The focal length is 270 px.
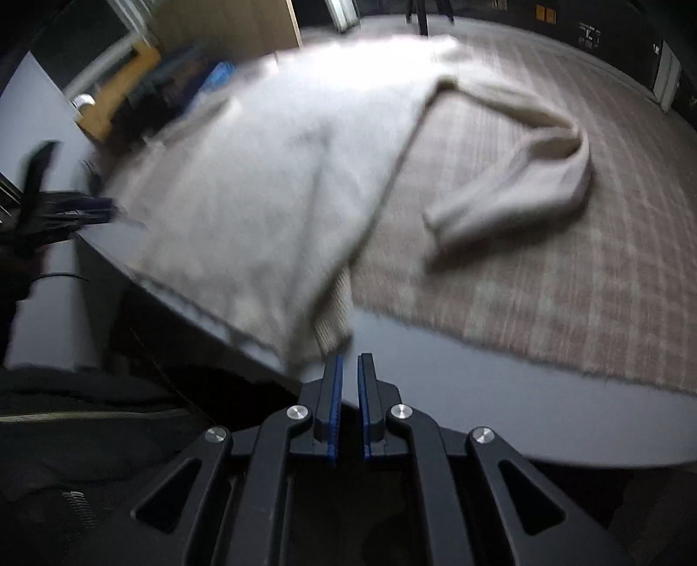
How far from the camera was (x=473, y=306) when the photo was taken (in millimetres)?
175

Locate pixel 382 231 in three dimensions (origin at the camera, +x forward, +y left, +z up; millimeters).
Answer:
(214, -27, 48)

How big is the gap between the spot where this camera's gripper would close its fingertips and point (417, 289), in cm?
8.6

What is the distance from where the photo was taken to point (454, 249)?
0.19 meters

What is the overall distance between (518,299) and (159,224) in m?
0.44

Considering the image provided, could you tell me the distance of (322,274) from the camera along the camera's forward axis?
0.691ft

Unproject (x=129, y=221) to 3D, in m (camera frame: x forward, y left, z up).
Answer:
(0.364, 0.409, 0.130)

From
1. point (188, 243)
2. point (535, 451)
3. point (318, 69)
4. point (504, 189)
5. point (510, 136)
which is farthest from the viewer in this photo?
point (318, 69)

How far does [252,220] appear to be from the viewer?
25.4cm

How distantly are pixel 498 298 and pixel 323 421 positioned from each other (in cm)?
15.2

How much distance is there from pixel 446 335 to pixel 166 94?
0.70 metres

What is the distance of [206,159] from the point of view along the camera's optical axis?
34.2 cm

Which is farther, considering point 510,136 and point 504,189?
point 510,136

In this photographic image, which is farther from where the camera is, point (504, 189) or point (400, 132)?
point (400, 132)

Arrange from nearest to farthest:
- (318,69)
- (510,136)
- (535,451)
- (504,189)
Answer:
1. (535,451)
2. (504,189)
3. (510,136)
4. (318,69)

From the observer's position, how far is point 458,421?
0.496ft

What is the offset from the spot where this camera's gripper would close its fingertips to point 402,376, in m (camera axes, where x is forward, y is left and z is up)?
(0.042, -0.034, -0.020)

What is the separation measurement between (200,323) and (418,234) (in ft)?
0.71

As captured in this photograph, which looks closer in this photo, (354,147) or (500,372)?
(500,372)

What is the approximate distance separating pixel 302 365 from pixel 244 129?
36.5 centimetres

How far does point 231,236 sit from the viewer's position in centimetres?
25.4

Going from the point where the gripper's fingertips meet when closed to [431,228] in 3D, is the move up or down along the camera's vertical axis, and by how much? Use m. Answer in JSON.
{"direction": "up", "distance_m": 0.082}

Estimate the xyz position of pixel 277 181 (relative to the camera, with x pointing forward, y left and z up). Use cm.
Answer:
(26.6, 7.7, 11.8)

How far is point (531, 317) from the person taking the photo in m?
0.16

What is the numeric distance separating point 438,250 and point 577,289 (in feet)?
0.40

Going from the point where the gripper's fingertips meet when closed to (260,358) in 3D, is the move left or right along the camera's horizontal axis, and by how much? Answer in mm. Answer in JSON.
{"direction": "left", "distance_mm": 74}

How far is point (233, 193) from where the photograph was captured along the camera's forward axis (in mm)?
281
